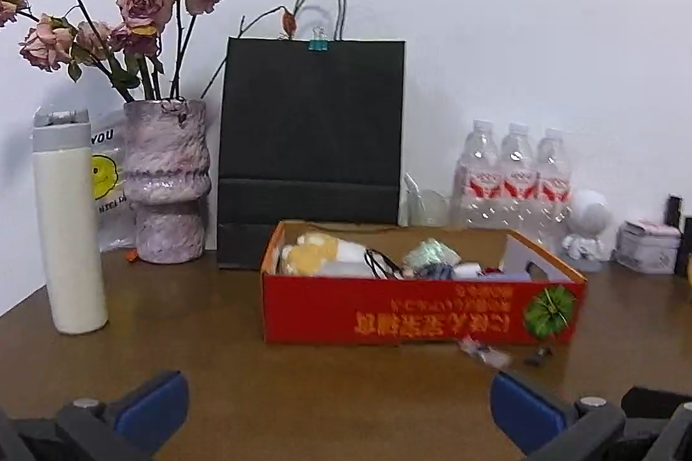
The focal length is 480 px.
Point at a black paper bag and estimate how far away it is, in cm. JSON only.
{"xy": [309, 122], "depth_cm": 62.8}
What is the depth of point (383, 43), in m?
0.595
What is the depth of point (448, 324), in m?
0.449
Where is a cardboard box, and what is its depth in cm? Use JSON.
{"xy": [302, 308], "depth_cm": 43.8}
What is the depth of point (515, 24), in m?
0.681
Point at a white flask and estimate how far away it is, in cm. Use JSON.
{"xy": [62, 159], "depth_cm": 38.7}
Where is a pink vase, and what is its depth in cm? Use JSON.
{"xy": [168, 180], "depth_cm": 62.9}
